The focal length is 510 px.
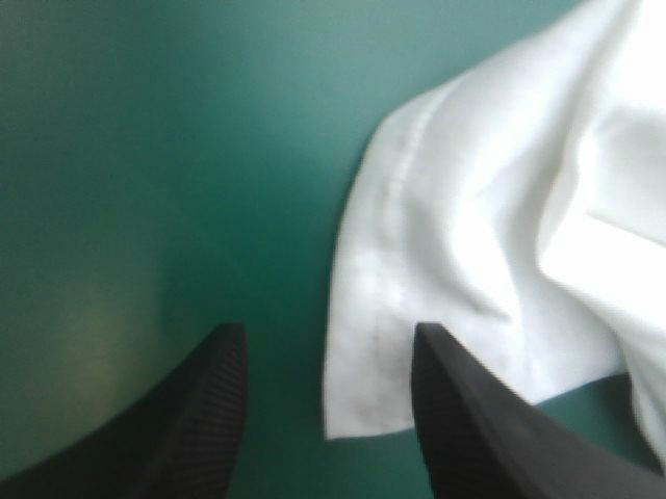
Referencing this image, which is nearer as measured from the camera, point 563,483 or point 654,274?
point 563,483

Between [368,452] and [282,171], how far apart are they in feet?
0.27

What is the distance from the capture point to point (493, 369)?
12.9 cm

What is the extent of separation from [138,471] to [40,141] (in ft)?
0.35

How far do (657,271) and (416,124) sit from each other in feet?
0.21

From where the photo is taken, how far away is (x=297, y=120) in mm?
140

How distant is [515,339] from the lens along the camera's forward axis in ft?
0.41

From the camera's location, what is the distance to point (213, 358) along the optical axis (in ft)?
0.32

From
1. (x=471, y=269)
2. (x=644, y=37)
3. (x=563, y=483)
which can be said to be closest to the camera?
(x=563, y=483)

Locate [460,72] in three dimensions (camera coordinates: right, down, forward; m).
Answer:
(0.036, -0.041, 0.141)

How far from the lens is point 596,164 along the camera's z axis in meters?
0.11

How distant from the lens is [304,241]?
0.14 meters

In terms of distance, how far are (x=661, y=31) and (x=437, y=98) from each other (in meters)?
0.04

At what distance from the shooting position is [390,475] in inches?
5.82

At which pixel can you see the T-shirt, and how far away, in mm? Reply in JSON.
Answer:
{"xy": [500, 207], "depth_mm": 118}

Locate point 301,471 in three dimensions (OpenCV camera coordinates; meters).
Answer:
(-0.008, 0.070, 0.147)

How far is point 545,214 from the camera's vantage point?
0.12m
